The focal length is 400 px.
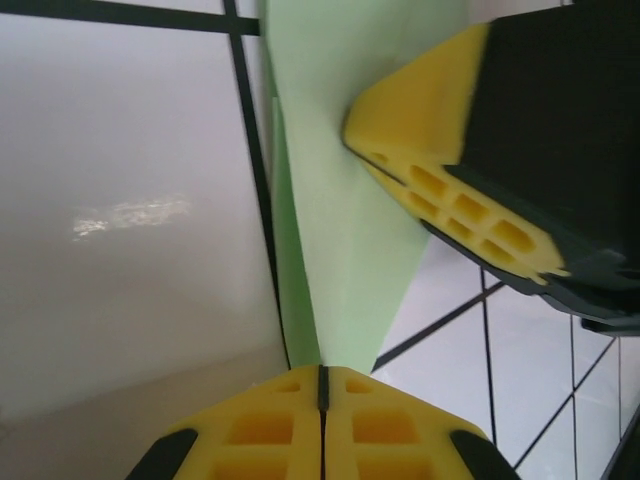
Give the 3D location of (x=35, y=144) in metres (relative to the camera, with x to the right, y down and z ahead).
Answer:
(-0.049, -0.017, 0.068)

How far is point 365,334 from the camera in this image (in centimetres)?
12.4

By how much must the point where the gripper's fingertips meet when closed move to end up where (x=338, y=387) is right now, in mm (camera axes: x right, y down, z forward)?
(3, -5, -14)

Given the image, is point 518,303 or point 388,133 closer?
point 388,133

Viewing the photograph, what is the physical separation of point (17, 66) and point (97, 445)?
0.071 metres

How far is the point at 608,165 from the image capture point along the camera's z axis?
2.93 inches

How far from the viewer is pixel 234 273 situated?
0.094 m

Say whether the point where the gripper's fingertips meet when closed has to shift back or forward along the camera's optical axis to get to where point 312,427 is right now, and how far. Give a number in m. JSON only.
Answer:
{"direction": "back", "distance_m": 0.029}

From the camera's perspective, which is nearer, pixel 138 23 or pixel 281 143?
pixel 138 23

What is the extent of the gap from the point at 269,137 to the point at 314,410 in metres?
0.064

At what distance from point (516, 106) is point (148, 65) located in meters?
0.075

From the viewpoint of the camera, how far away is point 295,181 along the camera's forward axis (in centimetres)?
10.4

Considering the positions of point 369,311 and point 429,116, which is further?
point 369,311

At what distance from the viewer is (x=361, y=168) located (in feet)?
0.387

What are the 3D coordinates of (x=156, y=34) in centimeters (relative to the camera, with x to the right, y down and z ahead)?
(-3.3, -4.2, 8.0)

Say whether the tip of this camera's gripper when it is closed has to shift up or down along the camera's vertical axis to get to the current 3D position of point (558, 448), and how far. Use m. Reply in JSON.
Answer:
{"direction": "down", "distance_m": 0.092}

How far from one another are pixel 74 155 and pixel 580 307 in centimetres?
11.9

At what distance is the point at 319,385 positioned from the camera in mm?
80

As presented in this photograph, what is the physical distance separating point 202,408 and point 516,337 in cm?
16.2

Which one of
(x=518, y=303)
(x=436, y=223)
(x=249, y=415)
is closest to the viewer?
(x=249, y=415)

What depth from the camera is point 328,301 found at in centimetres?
11.3

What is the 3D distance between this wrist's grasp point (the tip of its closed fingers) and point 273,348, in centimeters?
1.7

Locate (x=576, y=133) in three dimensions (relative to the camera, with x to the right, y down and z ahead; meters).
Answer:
(0.051, -0.021, 0.077)

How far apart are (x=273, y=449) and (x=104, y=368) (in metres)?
0.040

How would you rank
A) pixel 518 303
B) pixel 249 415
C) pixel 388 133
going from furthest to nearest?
1. pixel 518 303
2. pixel 388 133
3. pixel 249 415

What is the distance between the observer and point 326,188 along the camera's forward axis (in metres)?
0.110

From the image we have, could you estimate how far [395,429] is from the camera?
72 mm
